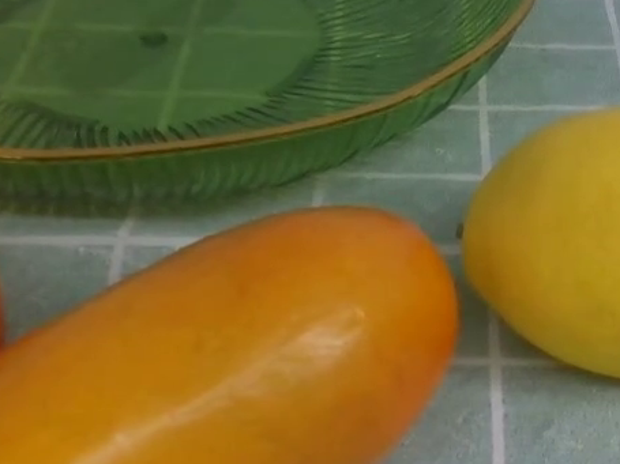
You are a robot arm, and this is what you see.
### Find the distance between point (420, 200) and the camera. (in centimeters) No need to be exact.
about 35 centimeters

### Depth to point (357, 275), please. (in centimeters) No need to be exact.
about 25 centimeters

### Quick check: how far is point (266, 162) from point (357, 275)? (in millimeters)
about 88 millimeters

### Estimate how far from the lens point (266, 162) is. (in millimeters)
about 329 millimeters

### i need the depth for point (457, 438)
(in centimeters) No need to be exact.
about 28 centimeters

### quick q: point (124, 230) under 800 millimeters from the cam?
yes

